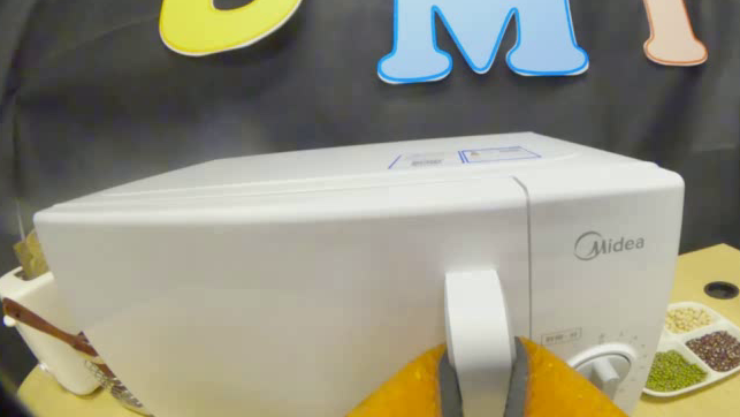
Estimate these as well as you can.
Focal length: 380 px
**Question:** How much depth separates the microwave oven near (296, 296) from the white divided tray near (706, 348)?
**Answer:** 9.1 cm

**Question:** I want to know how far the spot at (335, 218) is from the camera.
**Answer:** 14.0 cm

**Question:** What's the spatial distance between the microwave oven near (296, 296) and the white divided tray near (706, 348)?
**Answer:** 40.9 cm

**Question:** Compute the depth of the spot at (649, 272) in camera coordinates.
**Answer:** 12.8 cm

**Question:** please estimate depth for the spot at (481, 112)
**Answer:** 52.7 cm

